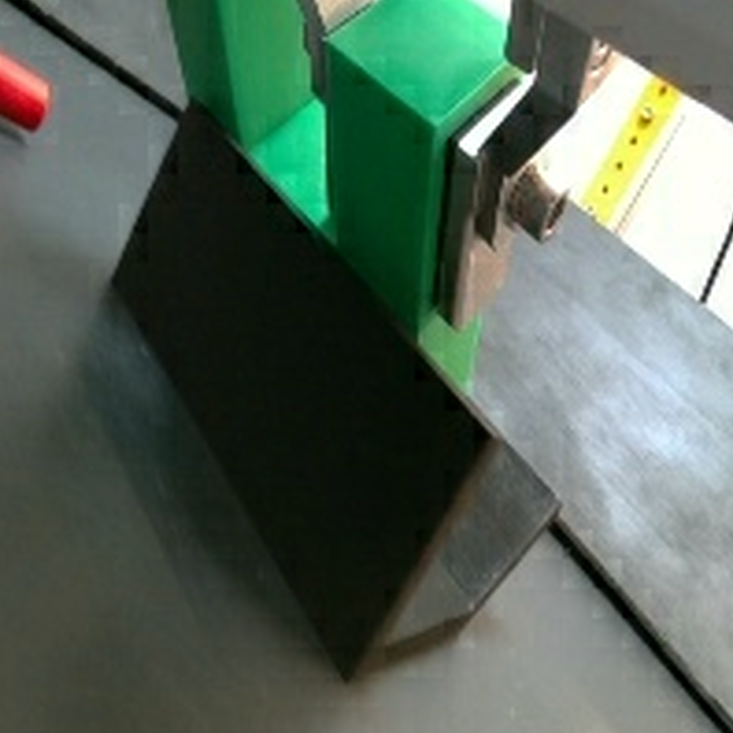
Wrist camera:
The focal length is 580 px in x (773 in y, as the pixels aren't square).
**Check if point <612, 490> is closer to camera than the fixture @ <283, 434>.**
no

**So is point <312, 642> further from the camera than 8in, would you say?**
no

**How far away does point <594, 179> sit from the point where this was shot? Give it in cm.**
52.0cm

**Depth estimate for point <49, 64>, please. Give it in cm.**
32.0cm

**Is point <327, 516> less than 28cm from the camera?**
yes

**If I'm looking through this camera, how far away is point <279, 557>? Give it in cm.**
13.1cm

